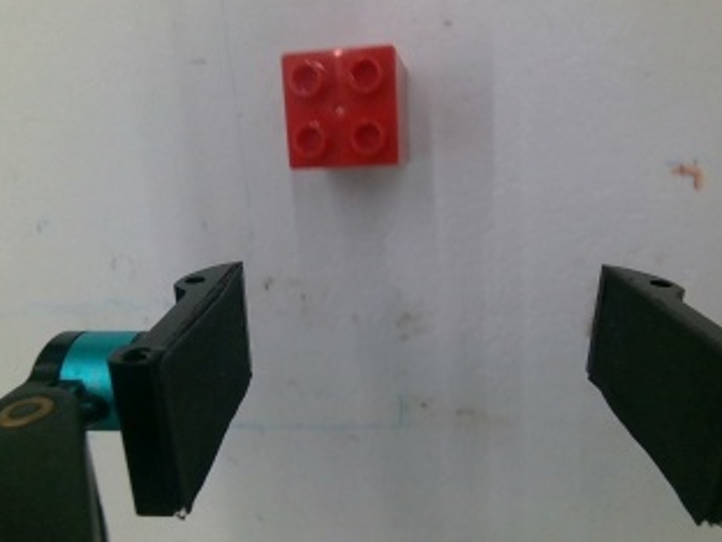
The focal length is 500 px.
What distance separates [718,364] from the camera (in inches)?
2.76

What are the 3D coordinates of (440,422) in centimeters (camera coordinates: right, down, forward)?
(3.1, 5.9, 19.4)

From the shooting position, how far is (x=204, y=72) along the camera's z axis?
0.584 feet

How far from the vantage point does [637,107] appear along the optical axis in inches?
6.32

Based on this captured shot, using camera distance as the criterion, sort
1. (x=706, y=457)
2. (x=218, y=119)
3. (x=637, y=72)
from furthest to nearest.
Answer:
1. (x=218, y=119)
2. (x=637, y=72)
3. (x=706, y=457)

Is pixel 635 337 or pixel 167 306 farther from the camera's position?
pixel 167 306

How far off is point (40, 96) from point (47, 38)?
0.82 inches

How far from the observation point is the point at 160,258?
196 millimetres

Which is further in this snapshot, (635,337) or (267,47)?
(267,47)

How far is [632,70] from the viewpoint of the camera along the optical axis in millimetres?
158

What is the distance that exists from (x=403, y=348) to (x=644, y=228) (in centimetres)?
9.4

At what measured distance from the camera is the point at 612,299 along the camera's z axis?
0.103m

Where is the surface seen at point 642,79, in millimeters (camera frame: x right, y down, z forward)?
(90, -61, 159)

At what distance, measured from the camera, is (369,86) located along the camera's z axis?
12.8 centimetres

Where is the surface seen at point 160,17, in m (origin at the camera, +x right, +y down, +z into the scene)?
(-0.070, -0.089, 0.176)

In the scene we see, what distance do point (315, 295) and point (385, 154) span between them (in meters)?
0.073

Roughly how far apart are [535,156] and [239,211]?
10.7 cm

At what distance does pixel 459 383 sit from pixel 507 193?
0.073 m

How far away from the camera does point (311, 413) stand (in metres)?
0.201

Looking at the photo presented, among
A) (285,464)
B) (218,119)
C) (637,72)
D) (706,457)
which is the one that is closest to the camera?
(706,457)

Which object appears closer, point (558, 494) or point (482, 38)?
point (482, 38)

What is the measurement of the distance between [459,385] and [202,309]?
0.128m

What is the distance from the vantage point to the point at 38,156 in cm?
19.4
